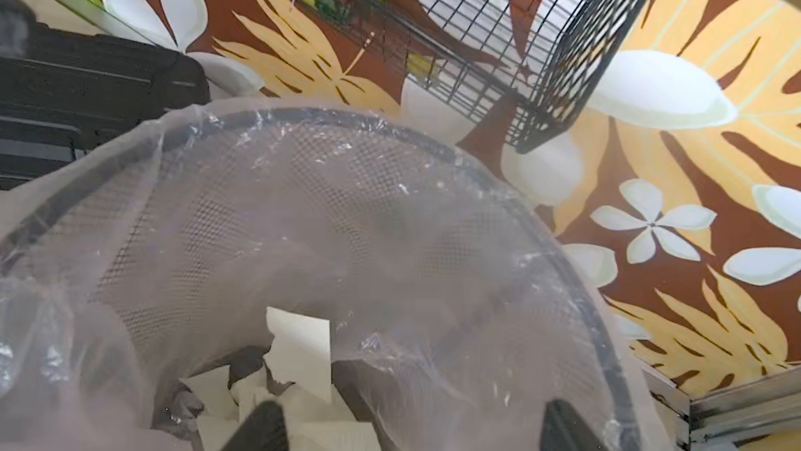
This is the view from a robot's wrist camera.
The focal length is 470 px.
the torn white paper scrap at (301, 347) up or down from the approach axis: Down.
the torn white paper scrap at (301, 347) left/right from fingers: Left 7.8 centimeters.
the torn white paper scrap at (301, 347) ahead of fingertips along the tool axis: 16.9 centimeters.
